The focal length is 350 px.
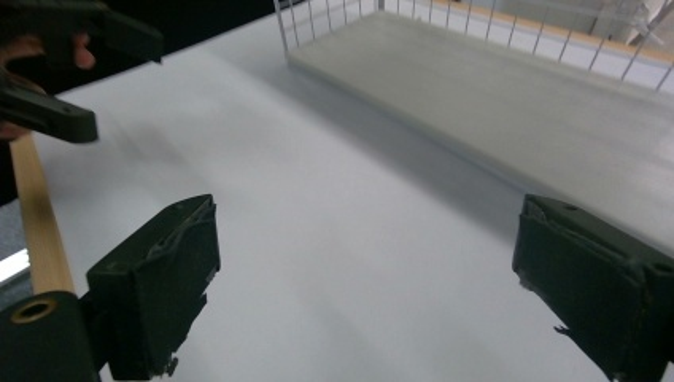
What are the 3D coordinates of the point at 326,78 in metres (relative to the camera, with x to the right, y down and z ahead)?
(-0.010, -0.114, 0.351)

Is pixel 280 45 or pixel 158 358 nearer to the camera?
pixel 158 358

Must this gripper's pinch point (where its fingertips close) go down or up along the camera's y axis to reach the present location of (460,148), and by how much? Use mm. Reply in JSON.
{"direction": "up", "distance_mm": 38}

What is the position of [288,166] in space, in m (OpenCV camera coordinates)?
(-0.039, -0.020, 0.282)

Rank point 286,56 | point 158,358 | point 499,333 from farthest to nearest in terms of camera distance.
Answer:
point 286,56
point 499,333
point 158,358

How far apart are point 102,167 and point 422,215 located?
27.7cm

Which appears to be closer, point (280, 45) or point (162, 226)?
point (162, 226)

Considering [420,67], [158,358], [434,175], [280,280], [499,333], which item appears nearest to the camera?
[158,358]

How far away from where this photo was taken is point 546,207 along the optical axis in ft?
0.274

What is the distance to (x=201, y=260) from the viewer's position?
8.2cm

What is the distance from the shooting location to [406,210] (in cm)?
23.8

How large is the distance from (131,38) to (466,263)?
0.907 feet

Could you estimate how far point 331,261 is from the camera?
0.717 feet

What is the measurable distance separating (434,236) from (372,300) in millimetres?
59

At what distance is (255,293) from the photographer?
209 mm

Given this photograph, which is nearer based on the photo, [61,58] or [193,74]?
[61,58]

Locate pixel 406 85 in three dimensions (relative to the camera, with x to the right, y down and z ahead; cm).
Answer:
(6.4, -9.7, 31.7)

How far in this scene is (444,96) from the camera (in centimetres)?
29.9

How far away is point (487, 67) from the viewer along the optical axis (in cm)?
32.3

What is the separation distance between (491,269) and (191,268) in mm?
178

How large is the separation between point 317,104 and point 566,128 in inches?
8.27

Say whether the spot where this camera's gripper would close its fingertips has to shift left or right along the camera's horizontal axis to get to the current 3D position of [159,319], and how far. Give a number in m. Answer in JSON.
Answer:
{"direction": "left", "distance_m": 0.043}

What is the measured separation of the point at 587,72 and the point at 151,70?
0.463 metres

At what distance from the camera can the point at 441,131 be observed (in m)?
0.269

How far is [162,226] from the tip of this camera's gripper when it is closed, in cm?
6.0

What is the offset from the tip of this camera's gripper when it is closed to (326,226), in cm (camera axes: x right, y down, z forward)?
(-1.5, 1.8, 12.5)

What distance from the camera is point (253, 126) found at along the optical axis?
0.323 m
